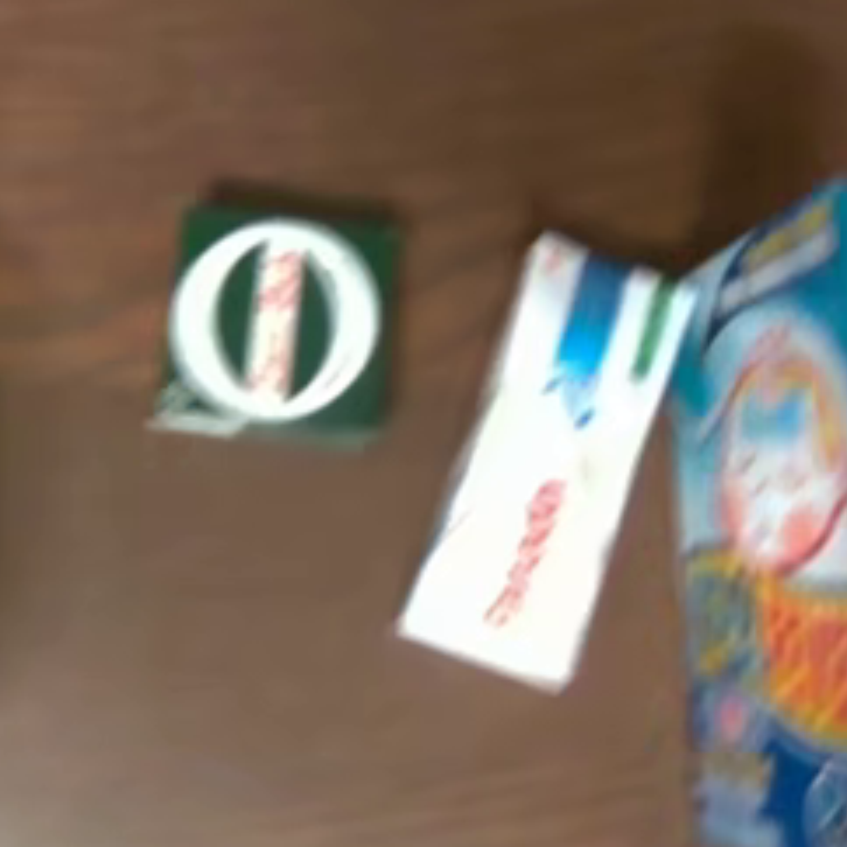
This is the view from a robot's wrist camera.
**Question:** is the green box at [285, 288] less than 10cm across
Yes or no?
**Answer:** yes

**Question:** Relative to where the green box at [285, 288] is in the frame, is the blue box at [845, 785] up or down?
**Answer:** down

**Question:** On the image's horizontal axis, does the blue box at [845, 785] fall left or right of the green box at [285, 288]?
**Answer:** right

